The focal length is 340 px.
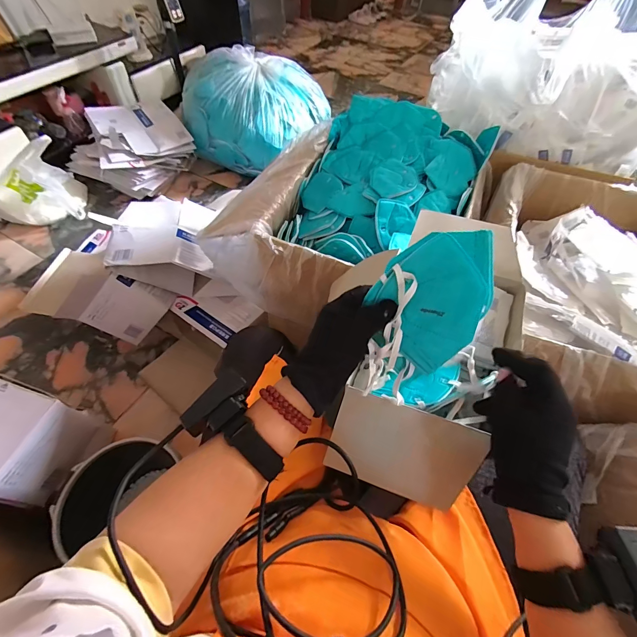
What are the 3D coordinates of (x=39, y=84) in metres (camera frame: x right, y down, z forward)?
(-1.235, -1.037, 1.494)

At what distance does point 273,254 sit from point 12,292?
3.886 feet

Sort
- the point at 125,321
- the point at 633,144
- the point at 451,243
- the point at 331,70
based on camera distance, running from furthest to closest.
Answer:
the point at 331,70 > the point at 125,321 > the point at 633,144 > the point at 451,243

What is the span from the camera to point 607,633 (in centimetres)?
24.8

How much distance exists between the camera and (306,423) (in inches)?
13.42

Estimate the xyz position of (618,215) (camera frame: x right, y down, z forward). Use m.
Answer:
(0.749, -0.258, 0.844)

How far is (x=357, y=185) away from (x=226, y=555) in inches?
28.94

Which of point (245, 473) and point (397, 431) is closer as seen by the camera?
point (245, 473)

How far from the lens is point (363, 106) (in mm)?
863

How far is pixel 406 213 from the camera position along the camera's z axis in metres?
0.734

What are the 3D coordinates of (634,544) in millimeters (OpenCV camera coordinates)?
(256, 182, 273)

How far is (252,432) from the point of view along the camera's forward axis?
31.1 cm

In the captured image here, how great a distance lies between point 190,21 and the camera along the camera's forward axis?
1.915 meters

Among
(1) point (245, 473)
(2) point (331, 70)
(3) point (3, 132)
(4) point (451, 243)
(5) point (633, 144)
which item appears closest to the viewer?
(1) point (245, 473)

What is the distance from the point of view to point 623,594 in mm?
253

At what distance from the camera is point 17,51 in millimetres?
1579

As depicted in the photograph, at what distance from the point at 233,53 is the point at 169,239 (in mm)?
1145

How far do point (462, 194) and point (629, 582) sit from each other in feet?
2.359

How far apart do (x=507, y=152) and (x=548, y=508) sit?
900mm

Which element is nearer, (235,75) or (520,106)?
(520,106)

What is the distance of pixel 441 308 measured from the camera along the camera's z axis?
35.4cm

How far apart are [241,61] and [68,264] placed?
1195 mm

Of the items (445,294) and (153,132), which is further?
(153,132)
